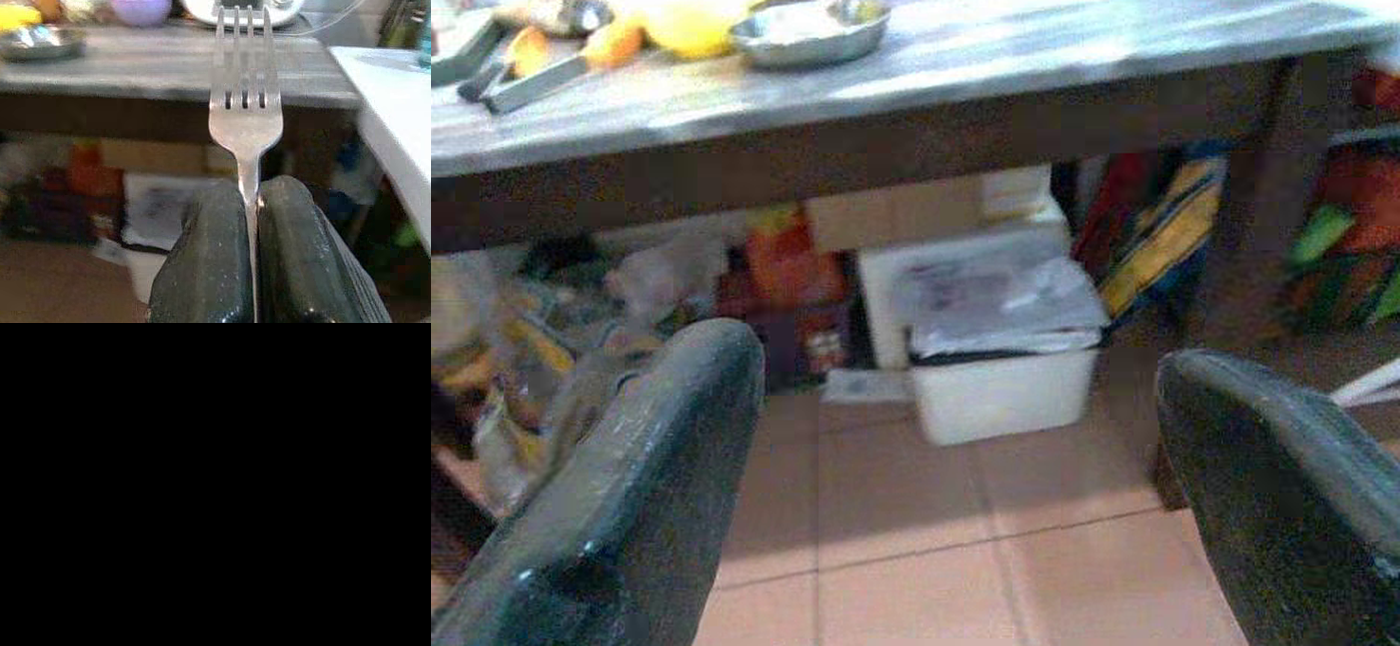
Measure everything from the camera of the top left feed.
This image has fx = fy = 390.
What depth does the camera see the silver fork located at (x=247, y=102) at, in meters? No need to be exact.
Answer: 0.12 m
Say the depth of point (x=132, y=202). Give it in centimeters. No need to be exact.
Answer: 101 cm
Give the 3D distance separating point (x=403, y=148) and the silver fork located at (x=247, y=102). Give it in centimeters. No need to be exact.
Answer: 28 cm
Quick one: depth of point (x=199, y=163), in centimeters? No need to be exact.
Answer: 108 cm
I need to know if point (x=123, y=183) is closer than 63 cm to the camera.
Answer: no
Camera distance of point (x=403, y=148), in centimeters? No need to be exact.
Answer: 35 cm
